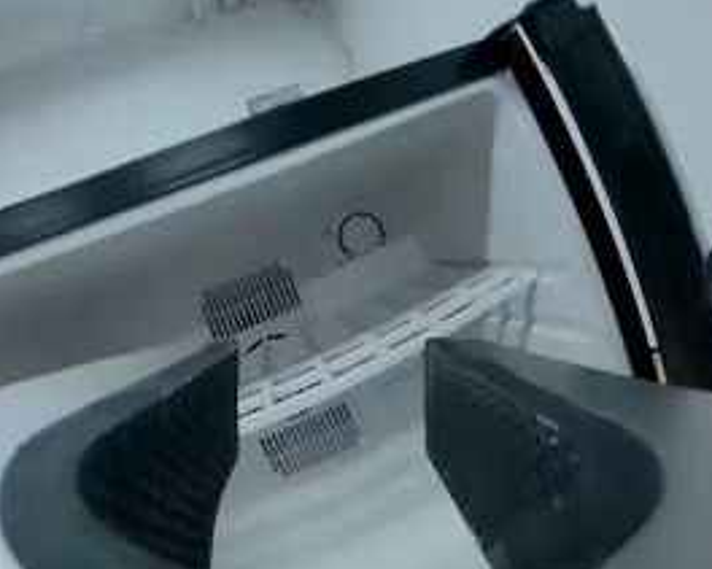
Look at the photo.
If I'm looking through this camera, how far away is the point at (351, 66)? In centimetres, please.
I'd estimate 299.8 centimetres.

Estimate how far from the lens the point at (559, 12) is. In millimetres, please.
Depth: 157 millimetres.

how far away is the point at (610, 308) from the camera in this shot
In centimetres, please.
Close to 21.9 centimetres.

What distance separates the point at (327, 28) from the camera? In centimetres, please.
I'd estimate 292.6 centimetres.

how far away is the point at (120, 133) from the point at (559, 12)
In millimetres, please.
Somewhere around 3179 millimetres.

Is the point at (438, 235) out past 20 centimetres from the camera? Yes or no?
Yes

